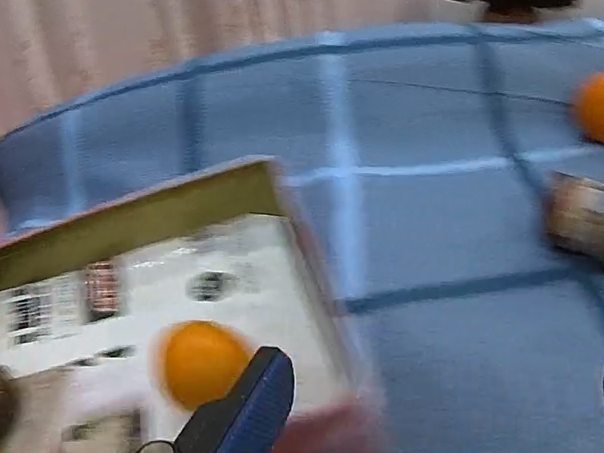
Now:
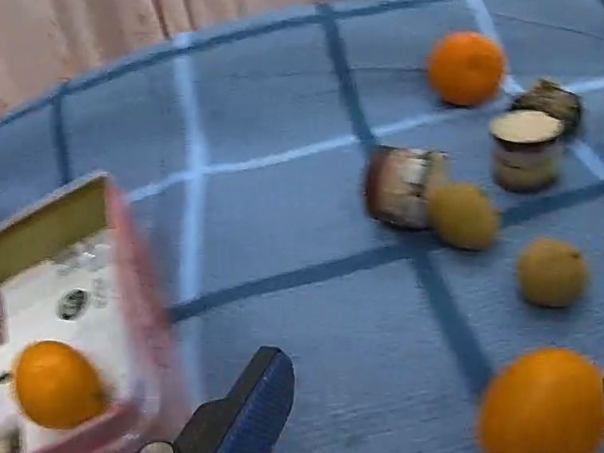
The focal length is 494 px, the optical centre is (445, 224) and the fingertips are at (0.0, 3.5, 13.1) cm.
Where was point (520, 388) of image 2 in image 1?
out of view
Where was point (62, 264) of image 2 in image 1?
[200, 243]
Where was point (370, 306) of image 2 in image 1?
[542, 321]
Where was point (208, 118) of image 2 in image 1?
[357, 119]
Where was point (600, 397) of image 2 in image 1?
out of view
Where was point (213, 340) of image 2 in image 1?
[386, 339]
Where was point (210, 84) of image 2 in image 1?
[357, 86]
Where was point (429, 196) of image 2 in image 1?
out of view
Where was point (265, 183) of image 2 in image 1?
[420, 191]
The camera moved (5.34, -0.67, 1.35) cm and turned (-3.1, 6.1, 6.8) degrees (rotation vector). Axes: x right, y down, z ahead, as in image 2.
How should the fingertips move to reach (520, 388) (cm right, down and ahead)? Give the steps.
Match in image 1: out of view, so can't triangulate
Estimated depth ≈ 12.4 cm
Right of the camera ≈ 2.0 cm
Down from the camera ≈ 4.3 cm
From the fingertips = (right, down, depth) − fingertips = (2.0, 4.3, 12.4) − (0.0, 3.5, 13.1) = (2.0, 0.8, -0.7) cm
Between the fingers? maybe
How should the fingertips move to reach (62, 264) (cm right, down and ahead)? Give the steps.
Match in image 1: (200, 243)
Lens distortion: too large to triangulate
Estimated depth ≈ 20.5 cm
Right of the camera ≈ -20.5 cm
Down from the camera ≈ 2.1 cm
From the fingertips = (right, down, depth) − fingertips = (-20.5, 2.1, 20.5) − (0.0, 3.5, 13.1) = (-20.5, -1.4, 7.4) cm
Between the fingers? no
